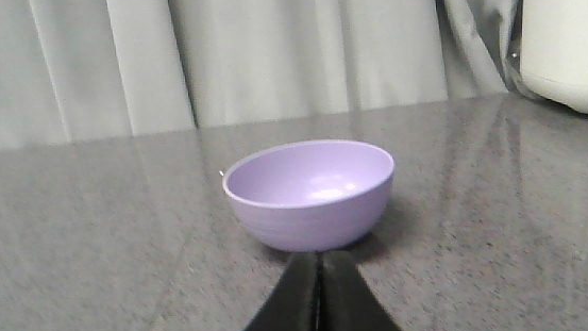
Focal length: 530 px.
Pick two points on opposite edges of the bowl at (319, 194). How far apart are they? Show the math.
Actual size: about 11.4 cm
Opposite edges: (230, 200), (389, 191)
Size in the image = sqrt((389 - 230)^2 + (200 - 191)^2) = 159 px
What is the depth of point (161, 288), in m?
0.388
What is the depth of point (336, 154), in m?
0.464
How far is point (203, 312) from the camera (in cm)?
35.4
